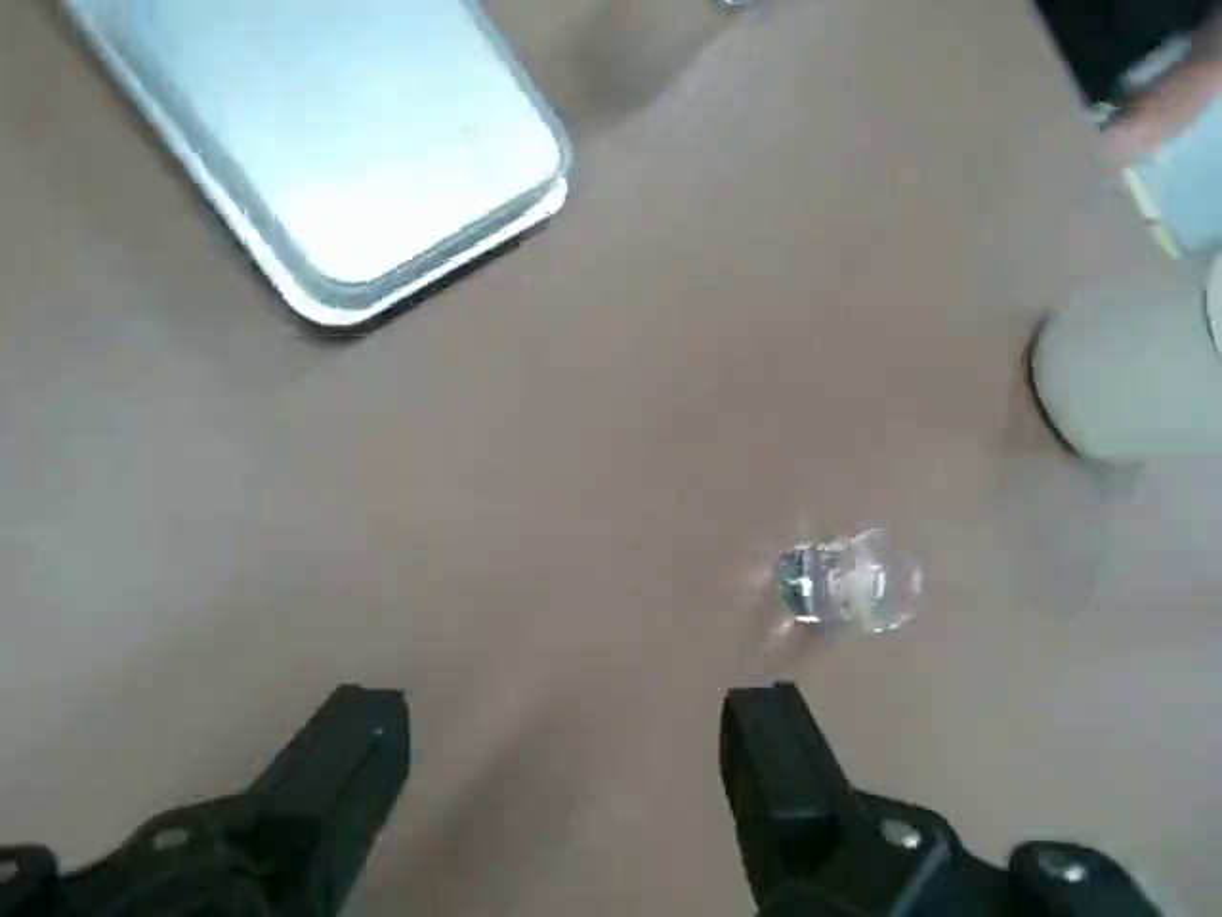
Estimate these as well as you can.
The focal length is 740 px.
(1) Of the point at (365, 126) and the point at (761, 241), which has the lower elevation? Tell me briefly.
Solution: The one that's lower is the point at (761, 241).
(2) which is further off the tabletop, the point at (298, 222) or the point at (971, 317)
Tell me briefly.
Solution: The one that's higher is the point at (298, 222).
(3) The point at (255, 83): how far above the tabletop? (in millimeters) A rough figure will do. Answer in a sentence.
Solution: Measured up from the tabletop, the point at (255, 83) is at 31 mm.
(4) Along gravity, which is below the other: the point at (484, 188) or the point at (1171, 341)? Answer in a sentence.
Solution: Of the point at (484, 188) and the point at (1171, 341), the point at (484, 188) is lower.
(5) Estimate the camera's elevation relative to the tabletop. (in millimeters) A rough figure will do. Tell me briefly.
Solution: The lens's height over the tabletop is 315 mm.
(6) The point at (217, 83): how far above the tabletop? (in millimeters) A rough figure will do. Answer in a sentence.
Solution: Relative to the tabletop, the height of the point at (217, 83) is 30 mm.
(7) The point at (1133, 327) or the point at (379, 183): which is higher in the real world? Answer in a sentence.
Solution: Of the point at (1133, 327) and the point at (379, 183), the point at (1133, 327) is higher.
